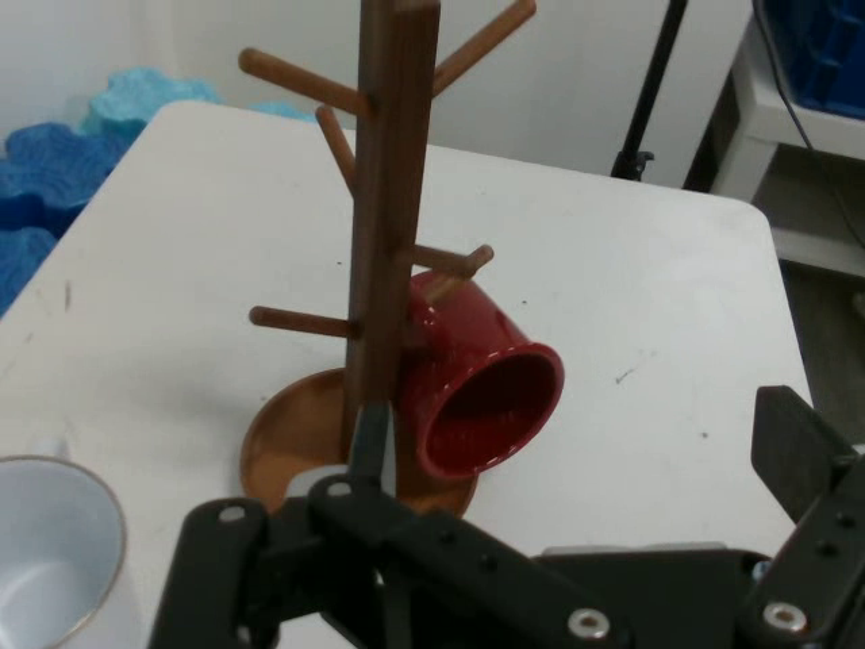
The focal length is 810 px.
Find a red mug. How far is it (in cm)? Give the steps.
Location: (488, 413)
Endpoints: (470, 476), (491, 300)
Apparent size = √((491 - 470)² + (476 - 300)²) = 177 px
Actual size ≈ 10.4 cm
Depth = focal length × actual size / apparent size = 810 × 10.4 / 177 = 47.6 cm
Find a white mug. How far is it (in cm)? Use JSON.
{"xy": [68, 595], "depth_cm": 44.3}
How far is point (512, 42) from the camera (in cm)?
105.3
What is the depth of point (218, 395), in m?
0.548
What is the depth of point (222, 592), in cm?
11.0
